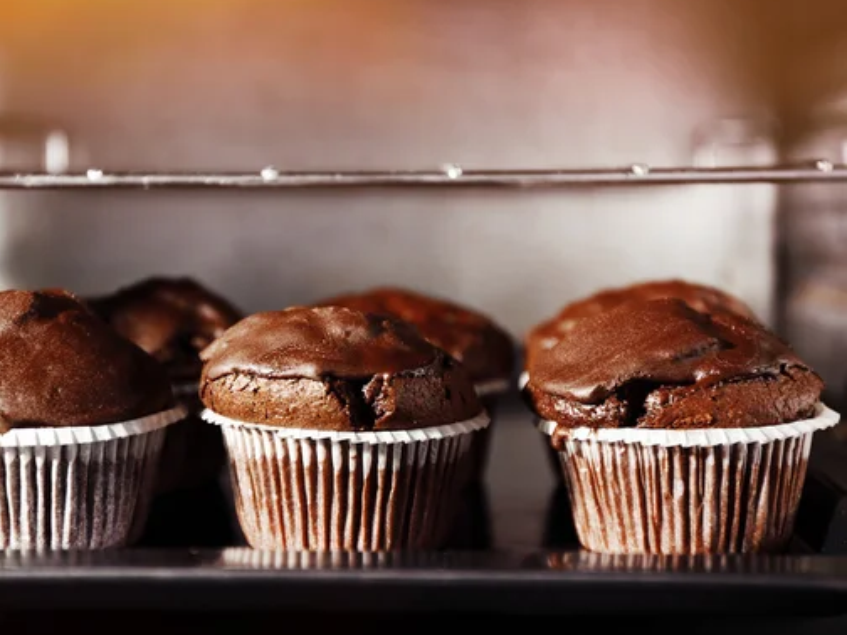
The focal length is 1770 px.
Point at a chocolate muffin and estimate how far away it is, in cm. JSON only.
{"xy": [679, 427], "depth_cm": 41.2}
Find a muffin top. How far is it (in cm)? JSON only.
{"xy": [673, 370], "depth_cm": 41.1}
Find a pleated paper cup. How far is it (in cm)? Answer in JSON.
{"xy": [36, 481], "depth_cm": 42.5}
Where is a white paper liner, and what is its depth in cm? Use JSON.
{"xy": [29, 434], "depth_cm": 41.6}
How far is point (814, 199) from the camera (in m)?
0.534
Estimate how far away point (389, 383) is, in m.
0.417
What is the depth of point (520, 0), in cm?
54.8
